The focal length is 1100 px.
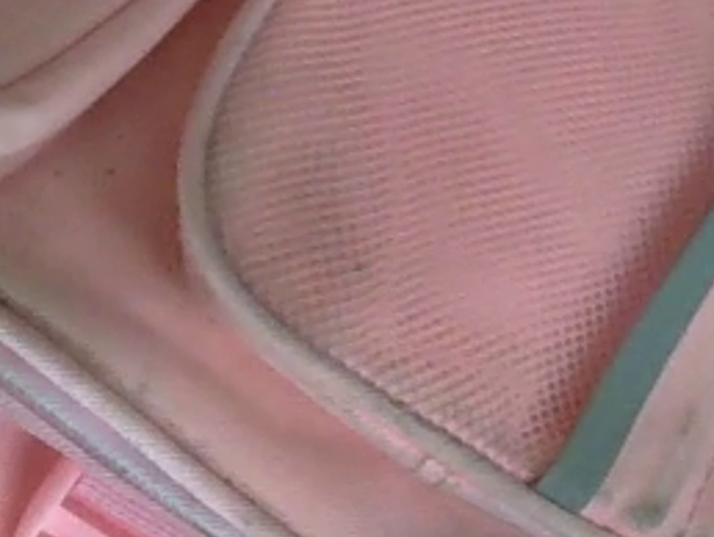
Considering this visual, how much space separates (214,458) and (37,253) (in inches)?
1.59

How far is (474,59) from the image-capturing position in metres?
0.191

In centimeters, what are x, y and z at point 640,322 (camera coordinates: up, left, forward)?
(-0.9, -5.0, 18.8)

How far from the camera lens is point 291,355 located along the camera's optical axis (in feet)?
0.556

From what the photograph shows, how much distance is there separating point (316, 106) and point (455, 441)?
59 mm

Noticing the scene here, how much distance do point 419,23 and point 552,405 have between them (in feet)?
0.227

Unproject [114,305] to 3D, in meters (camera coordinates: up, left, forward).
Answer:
(-0.006, 0.036, 0.170)

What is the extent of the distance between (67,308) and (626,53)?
0.109 m

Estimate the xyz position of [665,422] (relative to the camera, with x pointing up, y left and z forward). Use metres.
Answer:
(-0.026, -0.053, 0.185)

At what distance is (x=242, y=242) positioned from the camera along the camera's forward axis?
0.172 metres

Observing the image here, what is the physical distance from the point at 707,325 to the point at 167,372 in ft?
0.306

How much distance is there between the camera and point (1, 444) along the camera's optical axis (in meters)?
0.177

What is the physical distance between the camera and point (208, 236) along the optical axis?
171mm

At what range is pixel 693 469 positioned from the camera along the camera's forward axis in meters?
0.185

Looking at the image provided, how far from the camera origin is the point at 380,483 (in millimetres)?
179

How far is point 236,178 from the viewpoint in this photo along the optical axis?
0.573 ft

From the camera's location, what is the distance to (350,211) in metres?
0.177

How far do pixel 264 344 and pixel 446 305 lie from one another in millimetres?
30
